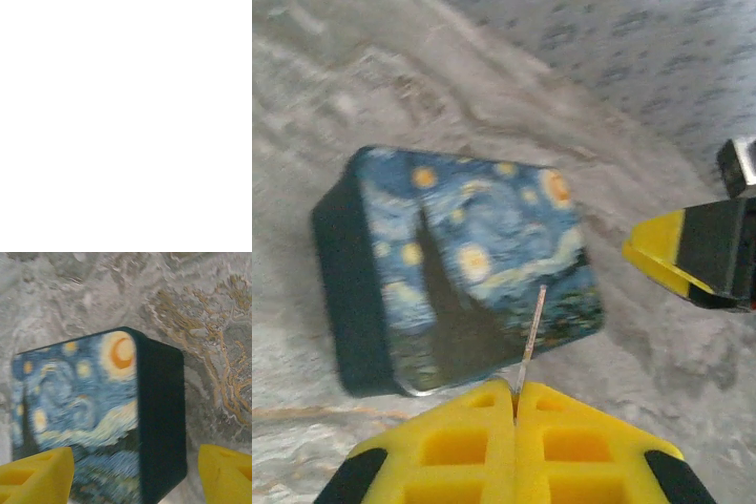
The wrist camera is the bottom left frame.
The box seen at 96,410 closer than 0.1 m to the fingertips? (yes/no)
yes
